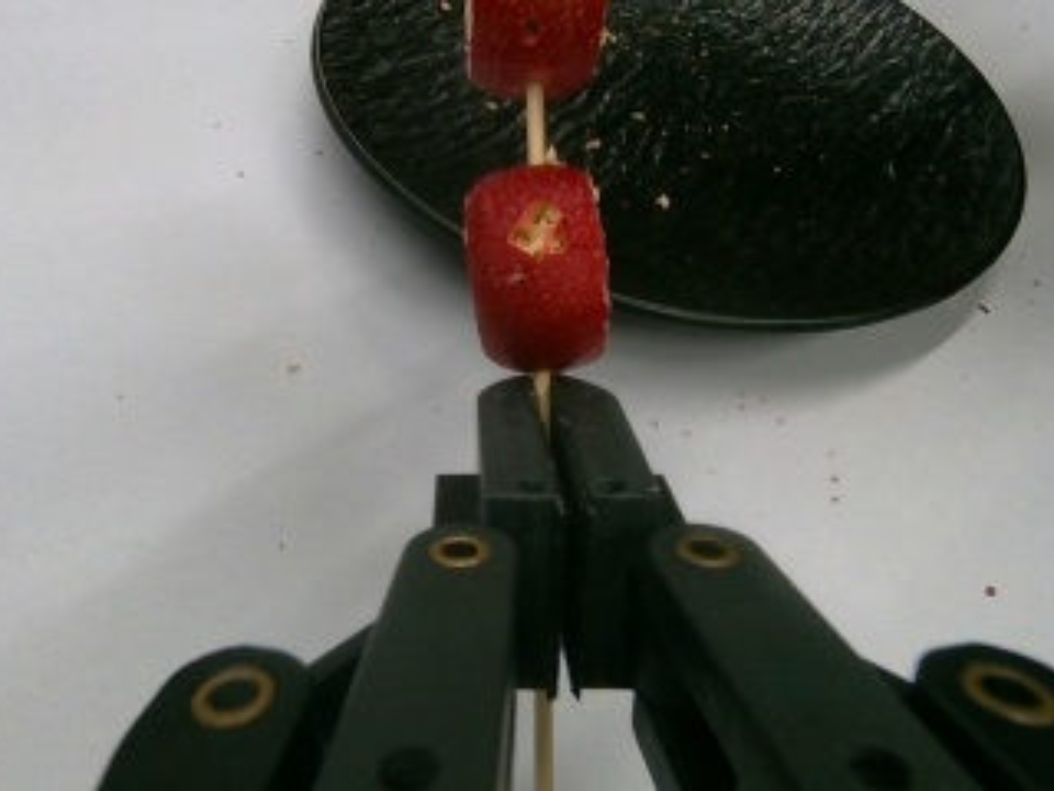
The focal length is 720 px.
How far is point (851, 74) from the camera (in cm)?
23.5
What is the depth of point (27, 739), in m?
0.12
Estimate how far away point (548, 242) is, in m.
0.08
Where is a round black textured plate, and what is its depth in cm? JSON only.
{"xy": [788, 133], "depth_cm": 22.0}
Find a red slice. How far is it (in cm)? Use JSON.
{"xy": [531, 229], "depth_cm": 8.4}
